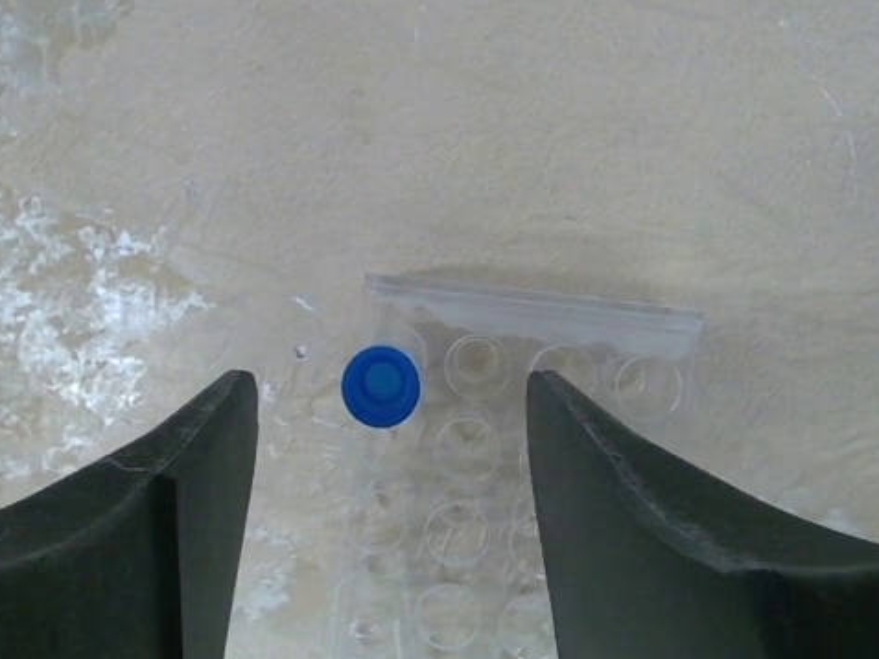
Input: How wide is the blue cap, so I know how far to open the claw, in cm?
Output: 1.2
